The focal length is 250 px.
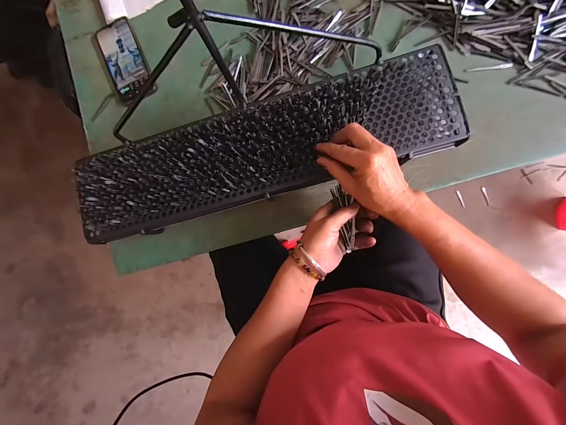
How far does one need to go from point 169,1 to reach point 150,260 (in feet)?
1.650

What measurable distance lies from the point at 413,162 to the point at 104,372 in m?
1.481

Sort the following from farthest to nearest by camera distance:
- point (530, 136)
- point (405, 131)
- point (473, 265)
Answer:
1. point (530, 136)
2. point (405, 131)
3. point (473, 265)

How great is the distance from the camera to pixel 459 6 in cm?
39.9

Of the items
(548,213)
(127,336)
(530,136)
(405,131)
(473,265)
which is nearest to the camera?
(473,265)

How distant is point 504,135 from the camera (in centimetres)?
40.0

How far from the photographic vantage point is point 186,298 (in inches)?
43.20

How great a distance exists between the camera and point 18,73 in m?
1.036

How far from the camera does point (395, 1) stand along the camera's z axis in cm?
42.7

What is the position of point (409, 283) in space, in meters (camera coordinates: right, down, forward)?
(0.215, 0.121, 0.424)

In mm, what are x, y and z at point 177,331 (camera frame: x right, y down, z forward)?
(-475, 535, 1119)

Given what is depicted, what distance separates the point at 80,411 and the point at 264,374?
1.433 m

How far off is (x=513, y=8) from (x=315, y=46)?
0.314 m

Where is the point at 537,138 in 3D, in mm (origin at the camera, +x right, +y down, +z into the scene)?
(402, -116, 393)

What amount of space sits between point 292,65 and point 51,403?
1.730 meters

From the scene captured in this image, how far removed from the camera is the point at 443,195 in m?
0.996

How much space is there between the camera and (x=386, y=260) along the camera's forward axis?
0.442 meters

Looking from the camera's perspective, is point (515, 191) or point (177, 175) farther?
point (515, 191)

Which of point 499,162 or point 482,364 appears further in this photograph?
point 499,162

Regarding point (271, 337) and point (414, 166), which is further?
point (414, 166)

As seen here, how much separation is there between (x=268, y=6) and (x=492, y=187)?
1000 millimetres

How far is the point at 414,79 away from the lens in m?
0.359

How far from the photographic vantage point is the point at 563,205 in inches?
36.33
